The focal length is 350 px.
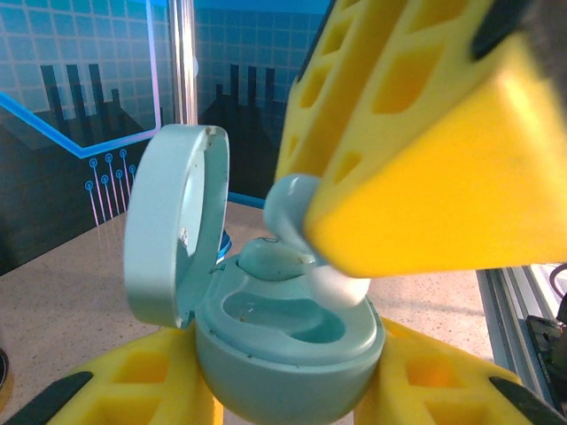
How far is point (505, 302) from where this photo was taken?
56.1cm

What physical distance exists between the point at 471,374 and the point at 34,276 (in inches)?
24.83

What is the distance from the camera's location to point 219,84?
0.786 meters

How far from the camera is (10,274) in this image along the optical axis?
52.8cm

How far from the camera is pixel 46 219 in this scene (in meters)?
0.581

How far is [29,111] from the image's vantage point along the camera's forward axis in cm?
51.8

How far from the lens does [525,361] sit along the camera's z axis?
446mm

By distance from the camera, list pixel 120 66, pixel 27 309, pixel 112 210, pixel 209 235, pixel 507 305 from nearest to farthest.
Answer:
pixel 209 235, pixel 27 309, pixel 507 305, pixel 120 66, pixel 112 210

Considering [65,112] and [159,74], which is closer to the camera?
[65,112]

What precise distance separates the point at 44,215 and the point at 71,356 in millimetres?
283

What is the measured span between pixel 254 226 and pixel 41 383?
435mm

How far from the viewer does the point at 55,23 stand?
522 millimetres

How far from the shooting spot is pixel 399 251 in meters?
0.053

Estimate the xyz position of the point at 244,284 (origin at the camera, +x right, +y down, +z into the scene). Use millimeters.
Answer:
(-9, 16, 78)

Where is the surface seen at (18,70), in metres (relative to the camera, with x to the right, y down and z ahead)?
(-0.381, -0.204, 0.491)

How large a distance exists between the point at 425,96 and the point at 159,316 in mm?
55

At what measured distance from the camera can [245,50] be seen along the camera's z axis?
733mm

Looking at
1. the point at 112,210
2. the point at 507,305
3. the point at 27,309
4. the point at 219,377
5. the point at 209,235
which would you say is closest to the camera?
the point at 219,377

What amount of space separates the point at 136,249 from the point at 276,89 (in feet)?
2.430

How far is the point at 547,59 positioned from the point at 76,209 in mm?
725

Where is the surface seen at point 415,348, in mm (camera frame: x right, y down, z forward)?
(27, 28, 70)

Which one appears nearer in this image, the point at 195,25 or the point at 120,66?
the point at 120,66
